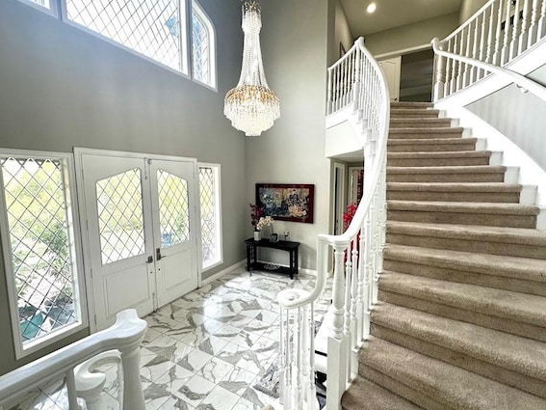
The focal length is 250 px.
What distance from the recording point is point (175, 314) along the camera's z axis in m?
3.37

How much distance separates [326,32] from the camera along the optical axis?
14.2 feet

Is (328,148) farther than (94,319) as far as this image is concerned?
Yes

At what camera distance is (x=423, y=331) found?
1539mm

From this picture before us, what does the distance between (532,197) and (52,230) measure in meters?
4.46

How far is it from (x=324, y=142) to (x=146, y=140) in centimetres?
289

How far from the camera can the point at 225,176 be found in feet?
15.5

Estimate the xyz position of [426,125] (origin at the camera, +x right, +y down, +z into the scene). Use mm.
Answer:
(2196, -1137, 3599)

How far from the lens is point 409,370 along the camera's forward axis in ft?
4.68

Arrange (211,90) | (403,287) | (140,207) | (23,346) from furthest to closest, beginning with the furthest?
1. (211,90)
2. (140,207)
3. (23,346)
4. (403,287)

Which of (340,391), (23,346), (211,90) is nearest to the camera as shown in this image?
(340,391)

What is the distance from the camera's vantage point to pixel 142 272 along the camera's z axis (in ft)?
10.7

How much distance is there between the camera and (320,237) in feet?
4.79

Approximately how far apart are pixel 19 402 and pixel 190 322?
1556 millimetres

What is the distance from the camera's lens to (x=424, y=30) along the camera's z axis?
5.54m

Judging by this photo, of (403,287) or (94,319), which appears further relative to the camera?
(94,319)

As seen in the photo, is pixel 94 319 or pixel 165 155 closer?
pixel 94 319

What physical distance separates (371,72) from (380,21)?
12.0ft

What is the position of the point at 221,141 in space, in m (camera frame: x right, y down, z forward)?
(-0.95, -1.18, 4.55)

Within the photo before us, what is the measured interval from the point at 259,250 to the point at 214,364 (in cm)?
288

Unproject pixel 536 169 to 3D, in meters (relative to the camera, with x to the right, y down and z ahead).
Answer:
(2.28, -0.31, 2.18)

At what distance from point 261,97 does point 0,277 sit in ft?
9.66

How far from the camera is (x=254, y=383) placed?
7.36ft
